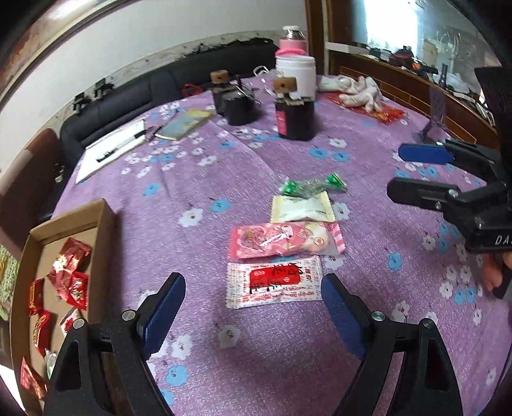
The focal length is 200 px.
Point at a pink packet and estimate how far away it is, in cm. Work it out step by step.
Pixel: (283, 239)
Edge pixels: (230, 241), (343, 237)
Size in the image = sqrt((343 - 230)^2 + (241 - 237)^2) = 113 px
Physical size ≈ 9.5 cm
Depth = focal length * physical size / size in the image = 200 * 9.5 / 113 = 16.8 cm
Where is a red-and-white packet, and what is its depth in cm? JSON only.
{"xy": [253, 285], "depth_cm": 14.1}
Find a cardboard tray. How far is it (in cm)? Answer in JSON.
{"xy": [91, 223], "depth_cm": 19.6}
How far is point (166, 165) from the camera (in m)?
0.265
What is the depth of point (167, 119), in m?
0.383
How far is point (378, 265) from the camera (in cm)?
14.5
